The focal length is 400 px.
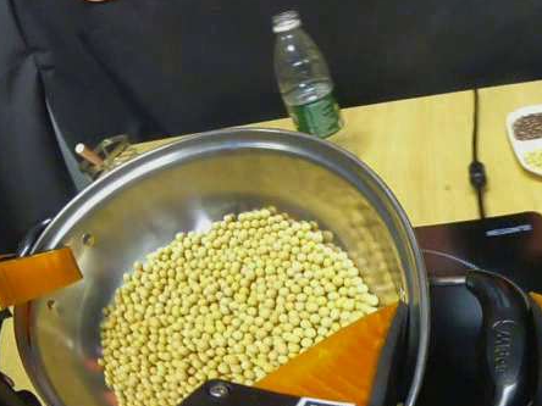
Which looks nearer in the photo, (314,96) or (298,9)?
(314,96)

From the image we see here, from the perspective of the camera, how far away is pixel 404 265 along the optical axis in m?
0.14

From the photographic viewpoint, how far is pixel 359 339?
0.388ft

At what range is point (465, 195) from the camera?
36.0 centimetres

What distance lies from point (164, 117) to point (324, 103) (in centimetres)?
53.9

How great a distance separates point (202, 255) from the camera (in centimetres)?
27.7

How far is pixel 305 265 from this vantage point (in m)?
0.24

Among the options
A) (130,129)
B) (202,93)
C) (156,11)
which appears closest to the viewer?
(156,11)

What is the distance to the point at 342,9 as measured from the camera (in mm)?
549

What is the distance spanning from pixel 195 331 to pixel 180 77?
2.161ft

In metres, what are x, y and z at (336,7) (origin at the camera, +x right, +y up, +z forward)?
(0.081, 0.350, 0.552)

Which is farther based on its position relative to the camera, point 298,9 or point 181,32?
point 181,32

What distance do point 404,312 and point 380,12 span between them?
1.849ft

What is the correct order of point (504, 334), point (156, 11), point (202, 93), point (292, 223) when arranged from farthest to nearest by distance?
1. point (202, 93)
2. point (156, 11)
3. point (292, 223)
4. point (504, 334)

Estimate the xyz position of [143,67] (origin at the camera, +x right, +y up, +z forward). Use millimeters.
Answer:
(-307, 295, 779)

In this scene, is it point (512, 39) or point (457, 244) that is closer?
point (457, 244)

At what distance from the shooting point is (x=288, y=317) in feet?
0.71

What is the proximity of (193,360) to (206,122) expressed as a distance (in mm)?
679

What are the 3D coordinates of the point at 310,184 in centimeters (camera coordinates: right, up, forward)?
(2.4, 1.3, 23.5)

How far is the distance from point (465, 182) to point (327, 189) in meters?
0.23

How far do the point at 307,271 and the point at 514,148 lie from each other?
0.29 meters

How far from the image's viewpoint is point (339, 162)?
202mm

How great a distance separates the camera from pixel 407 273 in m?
0.14
